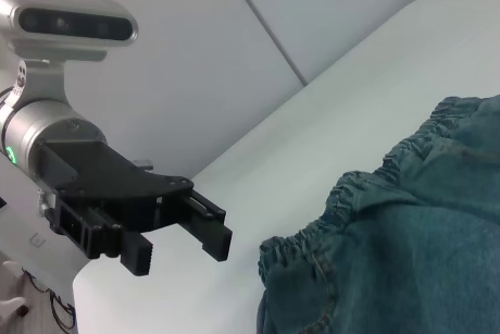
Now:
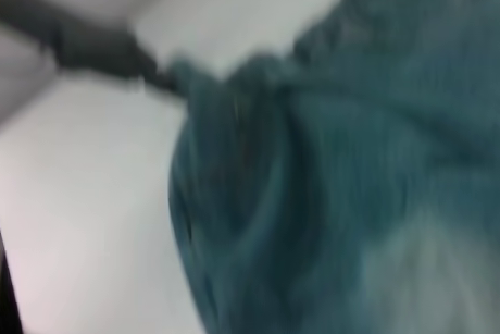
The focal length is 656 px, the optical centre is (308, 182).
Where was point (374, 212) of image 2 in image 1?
[476, 325]
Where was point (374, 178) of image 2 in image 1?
[474, 289]
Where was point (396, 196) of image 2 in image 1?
out of view
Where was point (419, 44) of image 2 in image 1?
out of view
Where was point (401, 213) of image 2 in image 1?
out of view
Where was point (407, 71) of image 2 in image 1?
out of view
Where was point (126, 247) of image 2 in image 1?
out of view
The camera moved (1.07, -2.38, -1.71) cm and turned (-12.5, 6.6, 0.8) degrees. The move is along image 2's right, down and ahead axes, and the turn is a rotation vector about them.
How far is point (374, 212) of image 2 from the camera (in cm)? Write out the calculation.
Match in image 1: (476, 325)
Lens distortion: small
Corrected for the turn = (476, 325) rotated by (12.5, -6.6, -0.8) degrees = (395, 176)
Shift in y = 176 - 212 = -36 px
Pixels from centre = 176 - 182 = -6 px
Depth = (focal length * move down - pixels from centre * move ahead) / shift = (656 * (-2.38) - (-6) * (-1.71)) / (-36) = (-1561.28 - 10.26) / (-36) = -1571.54 / (-36) = 43.7 cm
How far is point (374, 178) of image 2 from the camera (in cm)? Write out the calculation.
Match in image 1: (474, 289)
Lens distortion: small
Corrected for the turn = (474, 289) rotated by (12.5, -6.6, -0.8) degrees = (394, 142)
Shift in y = 142 - 178 = -36 px
Pixels from centre = 142 - 182 = -40 px
Depth = (focal length * move down - pixels from centre * move ahead) / shift = (656 * (-2.38) - (-40) * (-1.71)) / (-36) = (-1561.28 - 68.4) / (-36) = -1629.68 / (-36) = 45.3 cm
